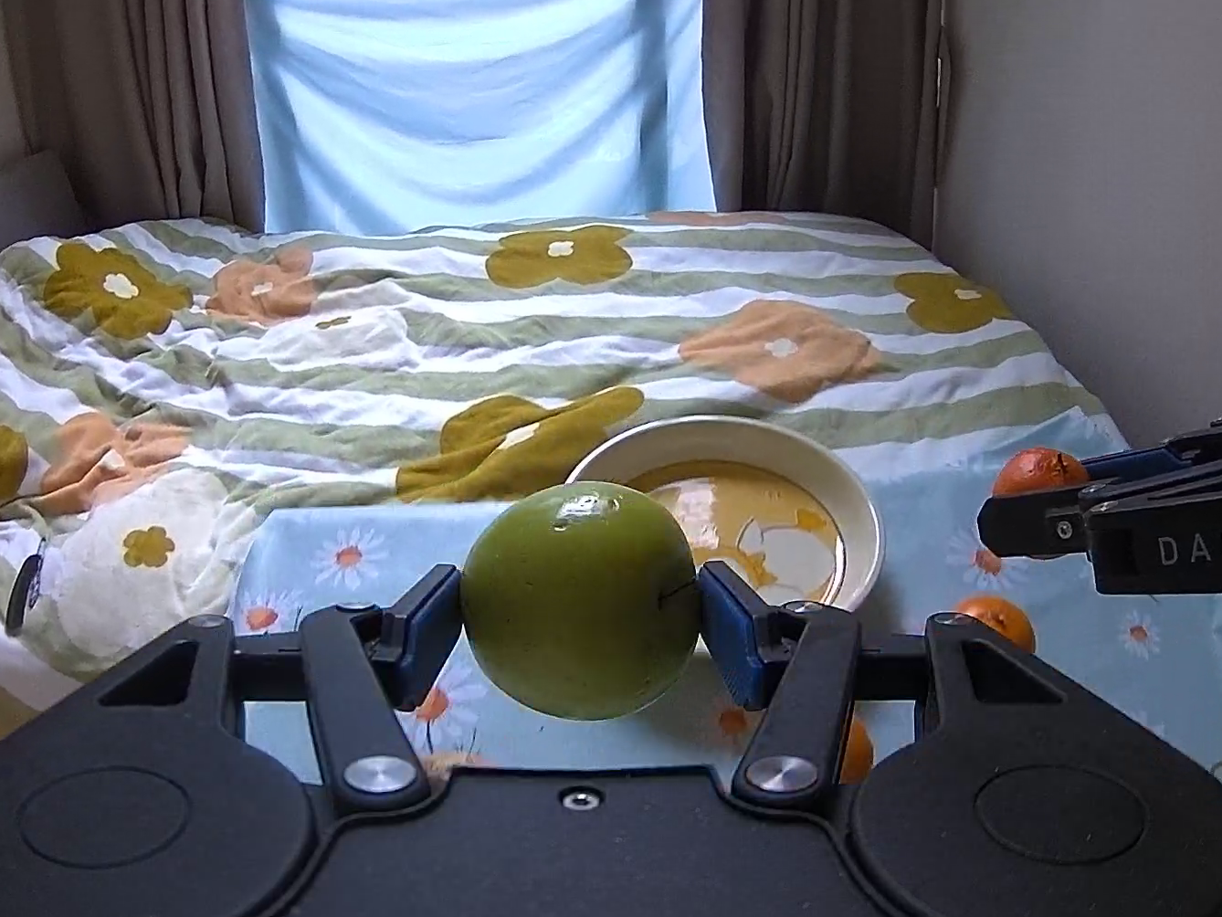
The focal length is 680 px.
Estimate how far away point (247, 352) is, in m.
1.046
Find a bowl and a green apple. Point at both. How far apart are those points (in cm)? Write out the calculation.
Bowl: at (862, 512), depth ~ 40.5 cm
Green apple: at (581, 600), depth ~ 12.5 cm
Offset across the image ~ 18.0 cm
Depth offset = 40.5 - 12.5 = 28.0 cm
Distance = sqrt(offset across the image**2 + depth offset**2) = sqrt(18.0**2 + 28.0**2) = 33.3 cm
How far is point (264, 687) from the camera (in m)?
0.092
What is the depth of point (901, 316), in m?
1.038
